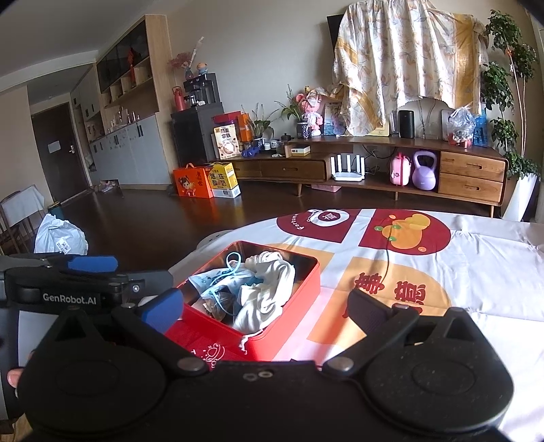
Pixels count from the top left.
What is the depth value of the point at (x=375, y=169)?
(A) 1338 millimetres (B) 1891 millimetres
B
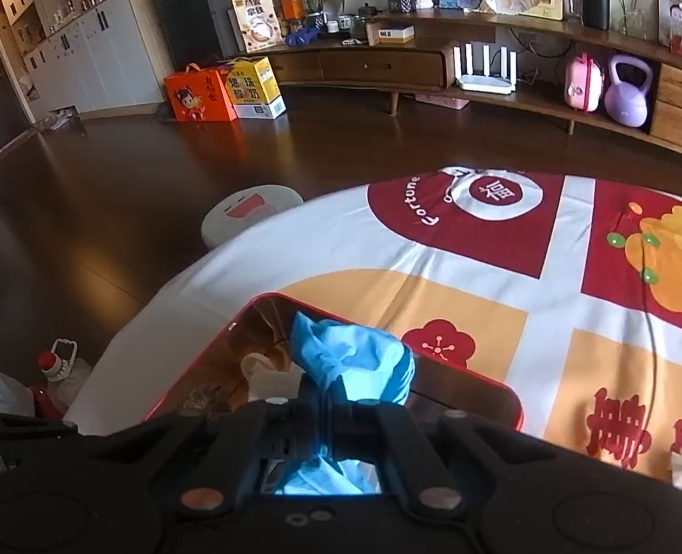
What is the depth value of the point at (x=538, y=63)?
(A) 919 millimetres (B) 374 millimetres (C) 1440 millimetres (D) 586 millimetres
C
